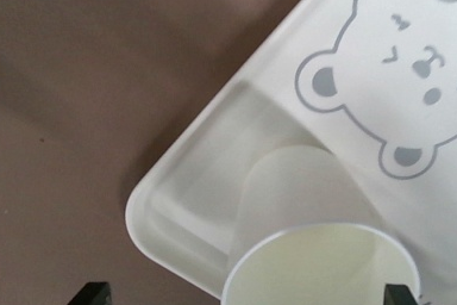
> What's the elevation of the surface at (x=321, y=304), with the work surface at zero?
60 millimetres
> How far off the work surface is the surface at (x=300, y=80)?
0 millimetres
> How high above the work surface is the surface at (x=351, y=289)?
59 millimetres
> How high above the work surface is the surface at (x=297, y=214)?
73 millimetres
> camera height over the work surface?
217 millimetres
